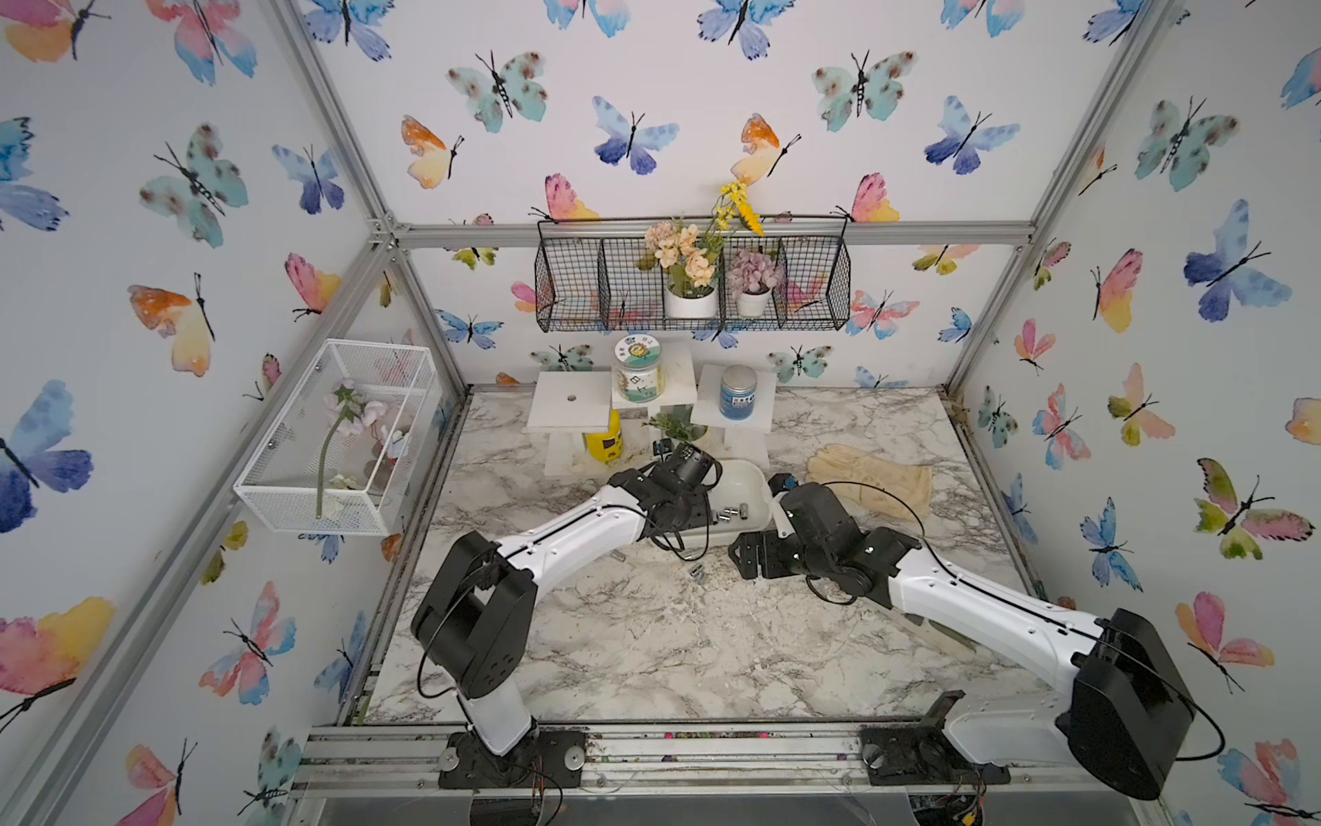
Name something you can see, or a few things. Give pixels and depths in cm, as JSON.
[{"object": "white tiered display stand", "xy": [564, 407], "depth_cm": 99.2}, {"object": "blue can", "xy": [737, 387], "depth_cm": 90.6}, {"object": "green lidded white jar", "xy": [638, 356], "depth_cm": 84.1}, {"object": "aluminium front rail", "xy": [619, 762], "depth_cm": 76.2}]
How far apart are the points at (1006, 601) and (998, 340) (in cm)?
80.4
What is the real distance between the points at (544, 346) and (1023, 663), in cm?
103.9
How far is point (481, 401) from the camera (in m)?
1.22
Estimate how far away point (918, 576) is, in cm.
54.5
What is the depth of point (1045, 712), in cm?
51.6
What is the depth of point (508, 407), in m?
1.21
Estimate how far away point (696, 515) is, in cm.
80.3
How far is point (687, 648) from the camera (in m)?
0.86
